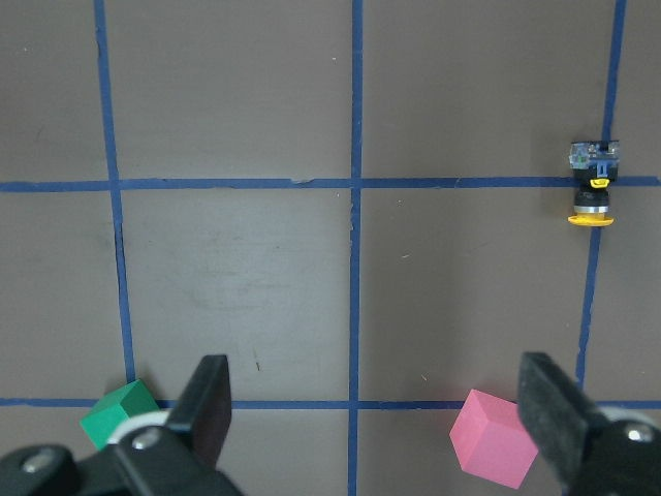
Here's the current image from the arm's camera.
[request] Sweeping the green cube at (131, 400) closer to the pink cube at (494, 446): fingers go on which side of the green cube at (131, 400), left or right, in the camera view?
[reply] Left.
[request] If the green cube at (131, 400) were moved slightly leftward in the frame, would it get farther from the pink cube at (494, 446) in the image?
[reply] Yes.
